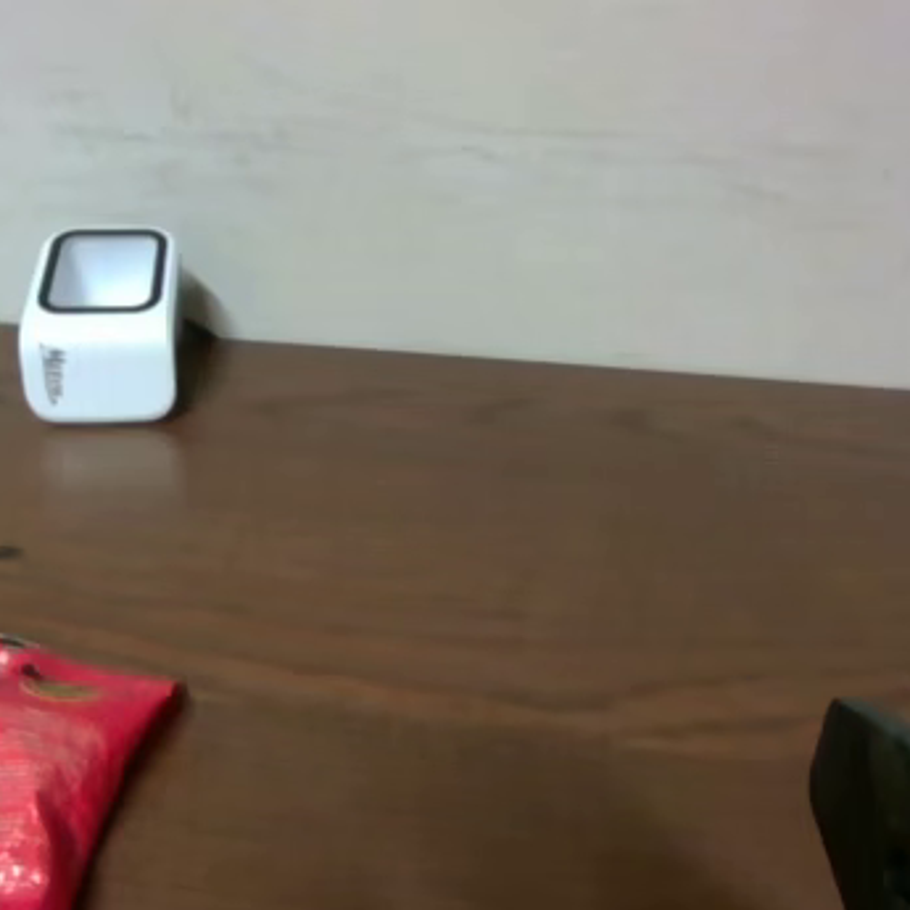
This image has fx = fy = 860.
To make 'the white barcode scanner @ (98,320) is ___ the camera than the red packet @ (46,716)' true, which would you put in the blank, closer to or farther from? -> Farther from.
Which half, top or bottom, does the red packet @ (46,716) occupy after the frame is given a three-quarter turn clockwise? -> Bottom.
